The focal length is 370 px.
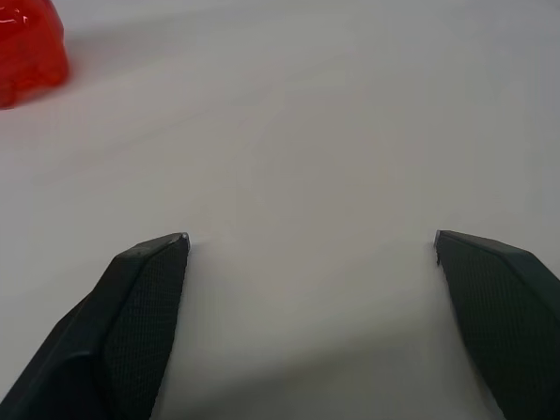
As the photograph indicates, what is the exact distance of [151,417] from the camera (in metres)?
0.078

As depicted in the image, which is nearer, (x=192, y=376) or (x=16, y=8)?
(x=192, y=376)

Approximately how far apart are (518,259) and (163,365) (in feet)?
0.248

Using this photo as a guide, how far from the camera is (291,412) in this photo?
7.9cm

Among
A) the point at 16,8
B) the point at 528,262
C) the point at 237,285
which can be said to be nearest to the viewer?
the point at 528,262

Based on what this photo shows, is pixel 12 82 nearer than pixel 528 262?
No

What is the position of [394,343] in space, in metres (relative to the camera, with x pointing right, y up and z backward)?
(0.027, -0.032, -0.088)

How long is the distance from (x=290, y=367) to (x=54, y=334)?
0.160ft

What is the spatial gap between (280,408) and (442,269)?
55 millimetres

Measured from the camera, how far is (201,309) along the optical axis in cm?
9.4

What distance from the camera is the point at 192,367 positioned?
85mm

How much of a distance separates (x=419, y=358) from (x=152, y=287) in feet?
0.205

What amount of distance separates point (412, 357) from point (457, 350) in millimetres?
11

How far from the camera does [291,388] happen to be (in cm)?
8.2

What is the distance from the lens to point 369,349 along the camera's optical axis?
8.7 centimetres

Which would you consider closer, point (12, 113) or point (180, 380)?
point (180, 380)

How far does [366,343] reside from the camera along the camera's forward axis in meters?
0.088

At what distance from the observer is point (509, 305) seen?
0.228 ft

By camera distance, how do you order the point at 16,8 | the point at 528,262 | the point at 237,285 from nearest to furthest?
the point at 528,262 < the point at 237,285 < the point at 16,8

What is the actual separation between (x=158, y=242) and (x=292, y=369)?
0.043m

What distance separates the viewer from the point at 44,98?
0.552ft

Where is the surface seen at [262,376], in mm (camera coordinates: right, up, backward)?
(-4, -38, -83)

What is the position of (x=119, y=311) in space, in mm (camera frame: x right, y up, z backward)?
(-27, -17, -63)
